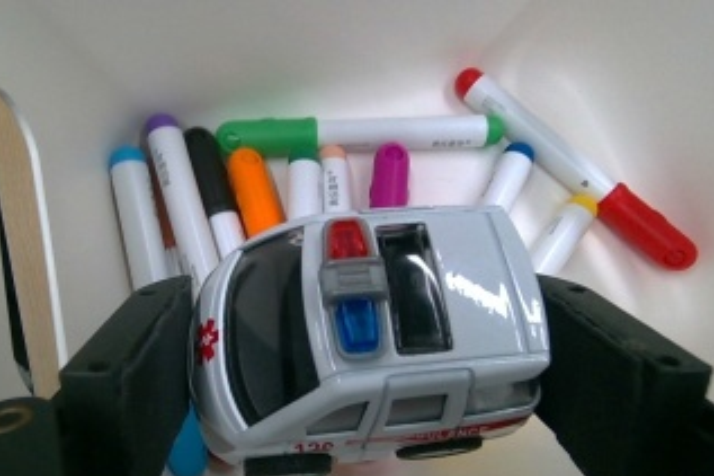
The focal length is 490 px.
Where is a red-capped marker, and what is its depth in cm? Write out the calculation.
Position in the image: (627, 213)
Opposite edges: (458, 79), (690, 265)
Span in the image = √((690 - 458)² + (265 - 79)²) = 297 px
Physical span ≈ 13.2 cm
Depth = focal length · physical span / span in the image = 490 · 13.2 / 297 = 21.8 cm
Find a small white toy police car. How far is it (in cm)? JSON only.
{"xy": [370, 353], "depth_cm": 7.5}
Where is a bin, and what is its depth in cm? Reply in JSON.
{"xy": [652, 77], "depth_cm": 20.8}
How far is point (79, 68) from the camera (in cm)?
16.3
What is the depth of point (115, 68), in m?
0.18
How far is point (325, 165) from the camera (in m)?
0.22
